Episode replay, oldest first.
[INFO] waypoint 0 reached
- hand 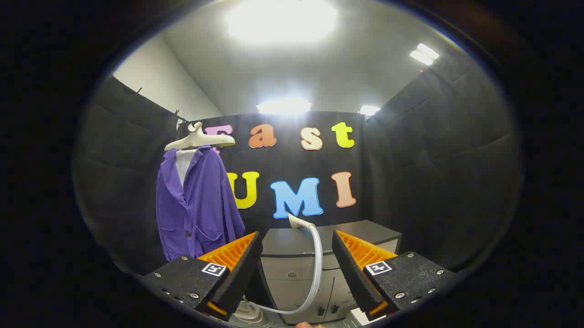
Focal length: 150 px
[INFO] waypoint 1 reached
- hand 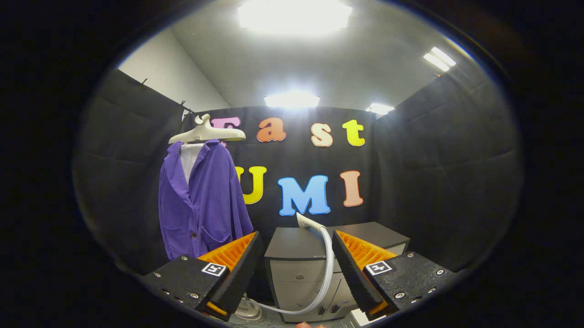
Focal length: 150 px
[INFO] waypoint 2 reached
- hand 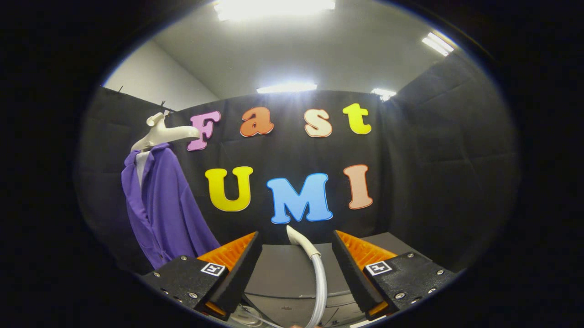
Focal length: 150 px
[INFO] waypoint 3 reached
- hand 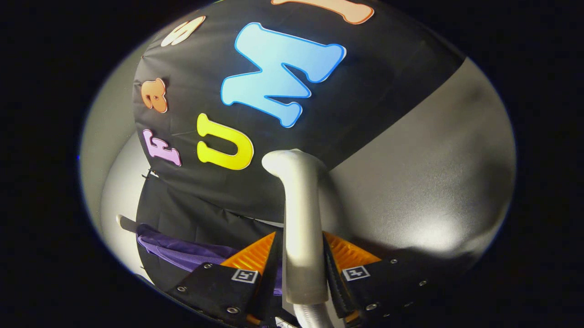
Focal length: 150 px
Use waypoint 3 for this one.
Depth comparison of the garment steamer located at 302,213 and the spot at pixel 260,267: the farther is the garment steamer located at 302,213.
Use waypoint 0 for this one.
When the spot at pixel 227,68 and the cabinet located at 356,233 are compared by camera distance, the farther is the spot at pixel 227,68.
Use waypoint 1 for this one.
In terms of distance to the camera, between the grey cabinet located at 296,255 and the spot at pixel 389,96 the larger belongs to the spot at pixel 389,96.
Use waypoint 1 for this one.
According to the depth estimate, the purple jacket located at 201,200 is 41 centimeters from the camera.
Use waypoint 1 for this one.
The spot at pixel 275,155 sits 108 centimeters from the camera.
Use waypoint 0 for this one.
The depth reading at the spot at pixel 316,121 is 125 centimeters.
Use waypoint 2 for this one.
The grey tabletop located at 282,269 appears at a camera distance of 33 centimeters.
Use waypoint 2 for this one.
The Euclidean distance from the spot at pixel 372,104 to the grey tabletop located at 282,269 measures 123 centimeters.
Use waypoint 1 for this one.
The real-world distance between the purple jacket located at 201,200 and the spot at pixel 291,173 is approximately 70 centimeters.
